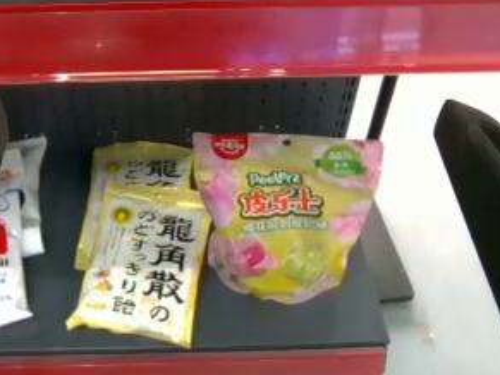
Is the breadth of the yellow bag located at (x=140, y=282) smaller than 7.7 cm?
Options: No | Yes
No

Work out how far the yellow bag located at (x=140, y=282) is from the camera's viewpoint.
Options: 62.5 cm | 37.8 cm
62.5 cm

